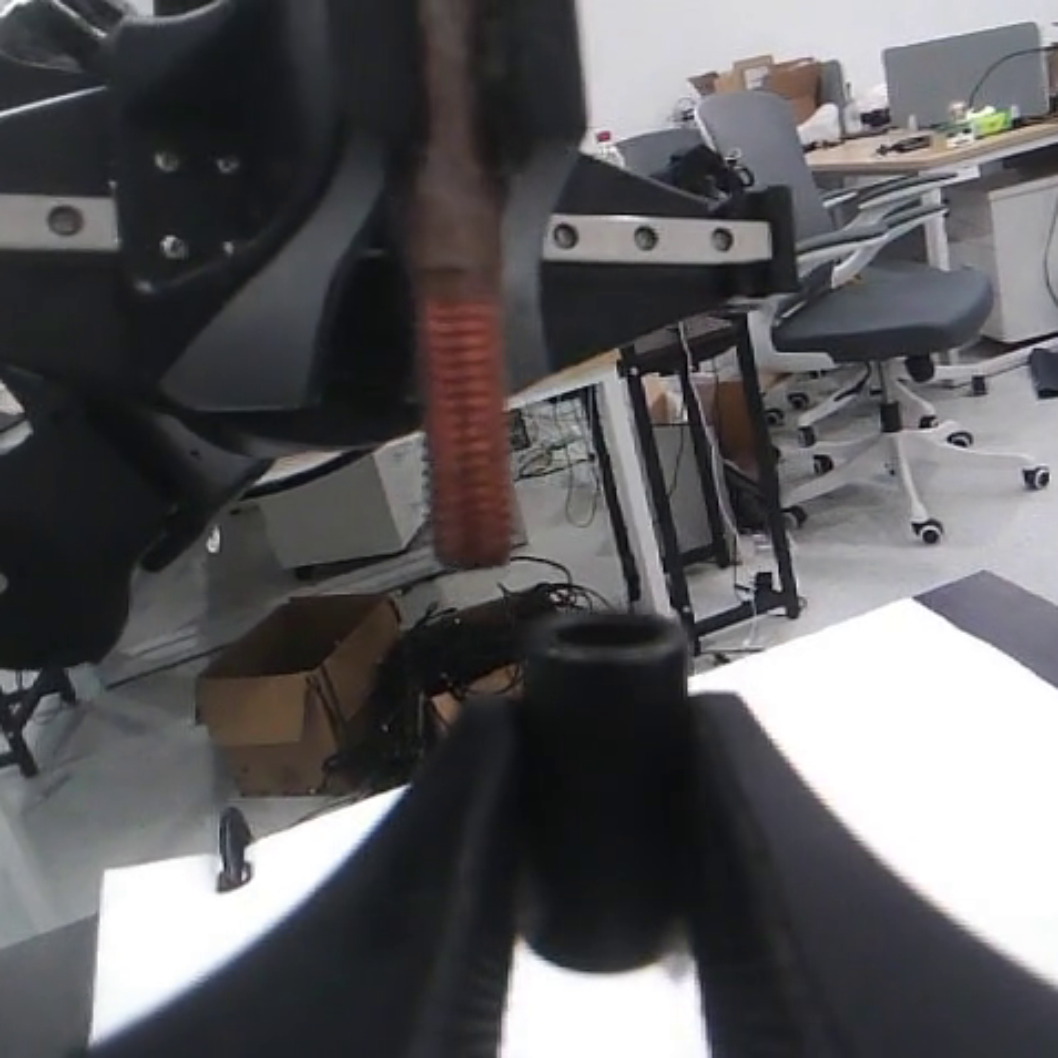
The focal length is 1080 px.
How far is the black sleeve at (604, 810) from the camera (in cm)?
10.5
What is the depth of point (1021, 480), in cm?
281.3
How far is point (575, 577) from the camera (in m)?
2.858
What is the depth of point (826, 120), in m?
4.296
